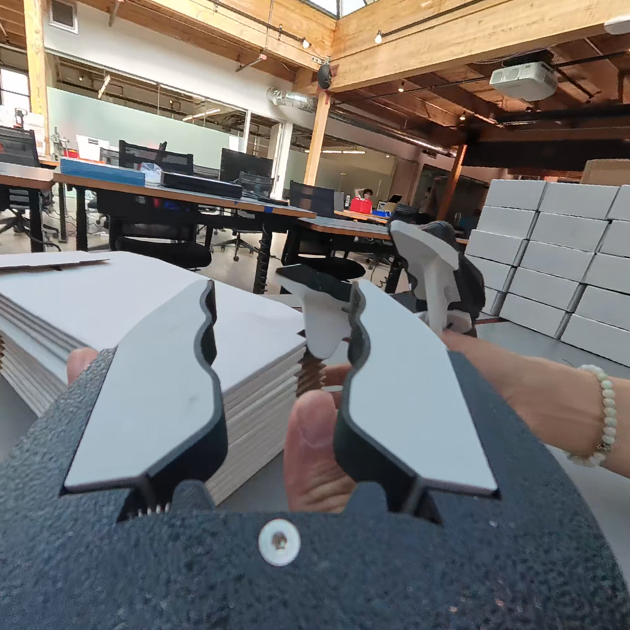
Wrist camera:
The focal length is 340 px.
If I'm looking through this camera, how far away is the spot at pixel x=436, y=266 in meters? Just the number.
0.20
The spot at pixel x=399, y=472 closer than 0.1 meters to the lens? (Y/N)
Y
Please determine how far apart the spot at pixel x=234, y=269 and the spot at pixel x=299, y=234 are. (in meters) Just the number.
1.69
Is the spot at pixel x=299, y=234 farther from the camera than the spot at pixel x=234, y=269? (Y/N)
N
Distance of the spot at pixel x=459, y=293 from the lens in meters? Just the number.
0.23
